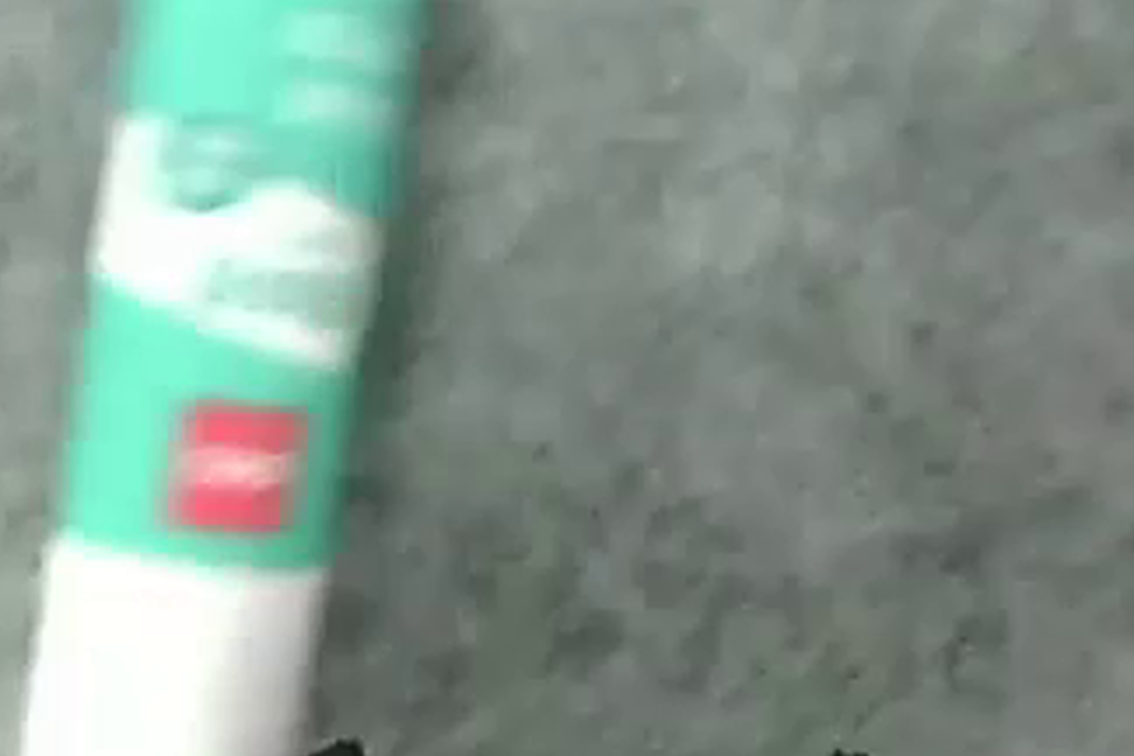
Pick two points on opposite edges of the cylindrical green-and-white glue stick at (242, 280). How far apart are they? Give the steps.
Physical span ≈ 2.2 cm
Opposite edges: (90, 255), (376, 303)
Apparent span = √((376 − 90)² + (303 − 255)²) = 290 px
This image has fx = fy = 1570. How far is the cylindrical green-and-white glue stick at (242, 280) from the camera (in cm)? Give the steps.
Distance = focal length × physical span / apparent span = 1570 × 2.2 / 290 = 11.9 cm
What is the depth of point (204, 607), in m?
0.122
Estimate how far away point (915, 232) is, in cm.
13.2
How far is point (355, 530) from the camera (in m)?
0.132
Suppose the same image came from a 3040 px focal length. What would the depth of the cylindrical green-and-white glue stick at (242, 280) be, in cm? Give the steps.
Distance = focal length × physical span / apparent span = 3040 × 2.2 / 290 = 23.1 cm
